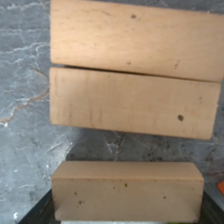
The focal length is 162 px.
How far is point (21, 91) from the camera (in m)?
0.087
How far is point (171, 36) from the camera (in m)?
0.066
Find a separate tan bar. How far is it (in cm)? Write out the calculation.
Position in the image: (126, 190)
Edge pixels: (51, 191), (202, 193)
Size in the image = √((202 − 51)² + (193 − 191)²) = 151 px
Real size ≈ 7.4 cm
Depth = focal length × real size / size in the image = 162 × 7.4 / 151 = 7.9 cm
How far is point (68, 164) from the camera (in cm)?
8.8
